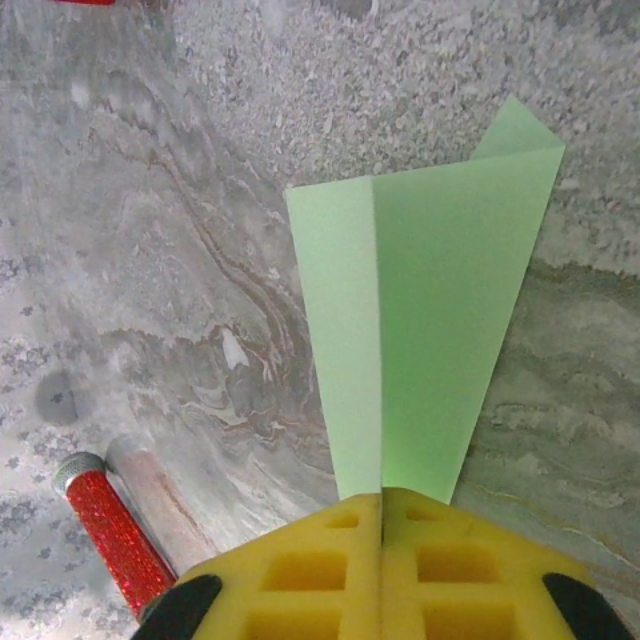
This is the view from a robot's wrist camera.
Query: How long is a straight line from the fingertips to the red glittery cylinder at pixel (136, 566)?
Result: 43.7 cm.
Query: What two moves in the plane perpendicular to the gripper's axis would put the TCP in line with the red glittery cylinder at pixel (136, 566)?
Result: Left 20.4 cm and down 30.4 cm.
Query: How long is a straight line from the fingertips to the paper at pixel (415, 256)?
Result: 5.3 cm.
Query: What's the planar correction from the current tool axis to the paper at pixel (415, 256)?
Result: Right 0.7 cm and up 3.7 cm.
